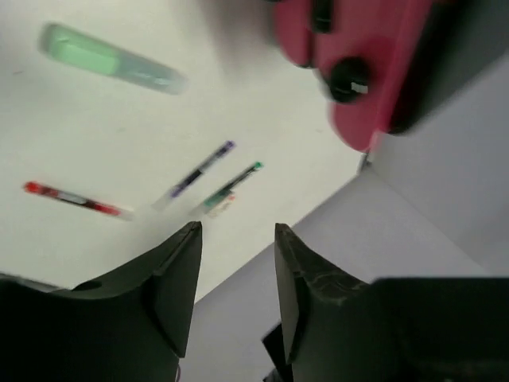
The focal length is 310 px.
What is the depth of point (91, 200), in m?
0.352
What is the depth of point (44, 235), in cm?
34.7
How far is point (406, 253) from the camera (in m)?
0.883
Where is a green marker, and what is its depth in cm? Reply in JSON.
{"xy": [80, 51], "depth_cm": 22.1}
